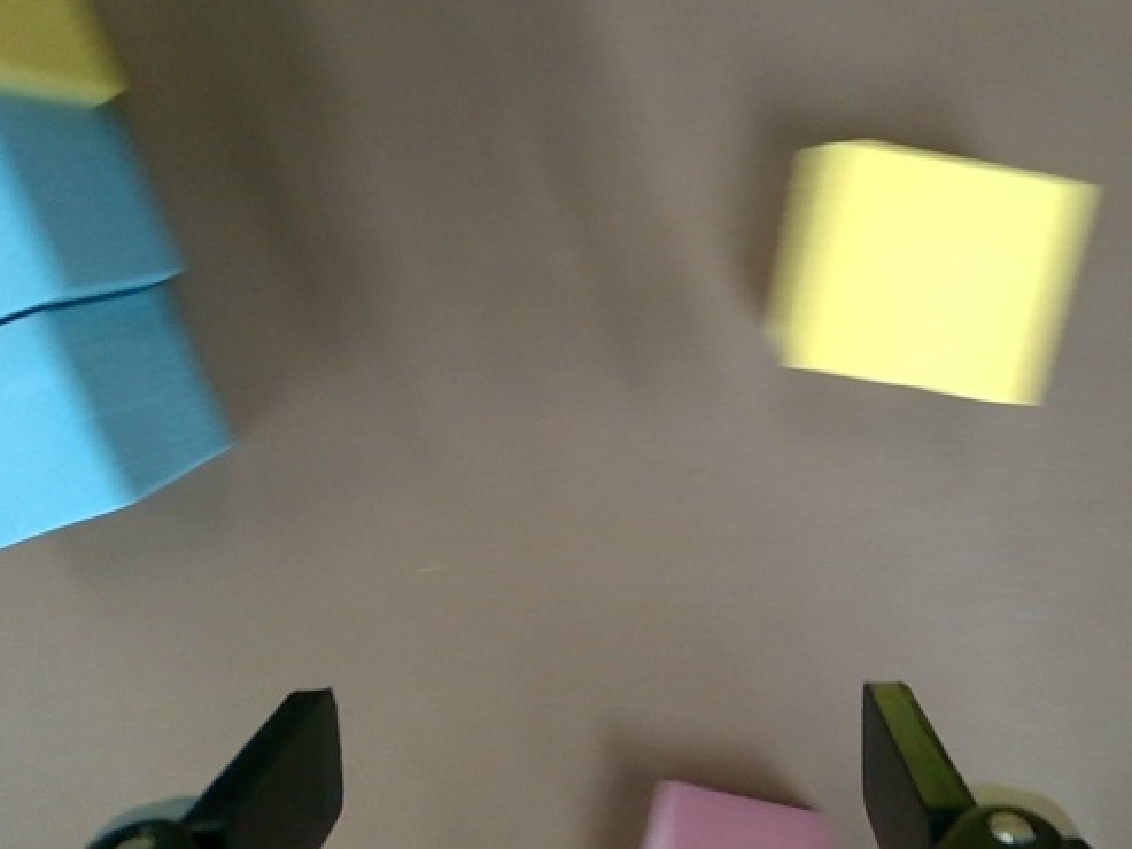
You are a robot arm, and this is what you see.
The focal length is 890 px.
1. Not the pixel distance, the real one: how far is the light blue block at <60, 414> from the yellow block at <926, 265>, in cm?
24.0 cm.
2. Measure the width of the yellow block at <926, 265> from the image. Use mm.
60 mm.
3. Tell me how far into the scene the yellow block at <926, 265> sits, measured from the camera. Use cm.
23.2 cm.
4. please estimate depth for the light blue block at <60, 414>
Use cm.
24.5 cm.
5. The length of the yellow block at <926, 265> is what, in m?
0.097 m.
